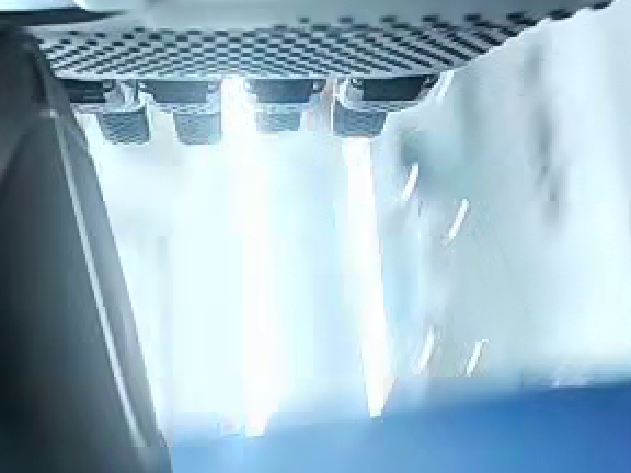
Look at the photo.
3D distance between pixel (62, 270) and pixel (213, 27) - 3 cm
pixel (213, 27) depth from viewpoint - 7 cm
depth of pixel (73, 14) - 6 cm
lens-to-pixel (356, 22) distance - 7 cm
